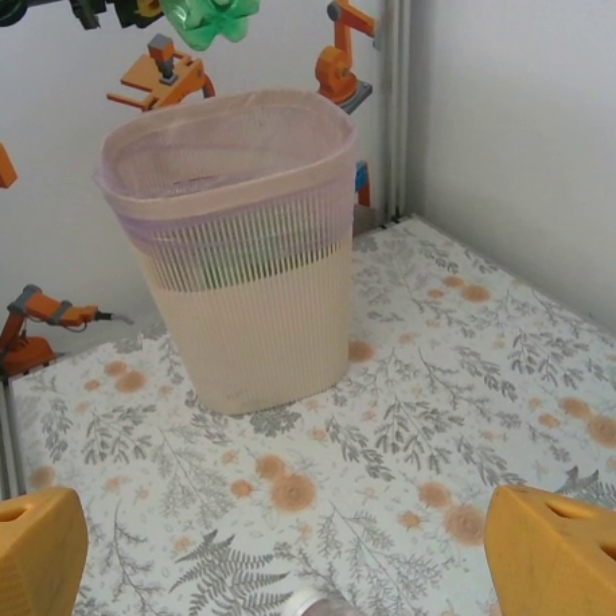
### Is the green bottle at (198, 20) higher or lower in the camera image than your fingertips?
In the camera image, the green bottle at (198, 20) appears higher than the fingertips.

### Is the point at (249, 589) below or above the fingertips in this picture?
In the picture, the point at (249, 589) is below the fingertips.

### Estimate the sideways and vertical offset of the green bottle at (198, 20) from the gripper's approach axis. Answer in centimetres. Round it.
Go 5cm left and 10cm up.

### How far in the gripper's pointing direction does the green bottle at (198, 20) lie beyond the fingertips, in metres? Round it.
0.31m from the fingertips.

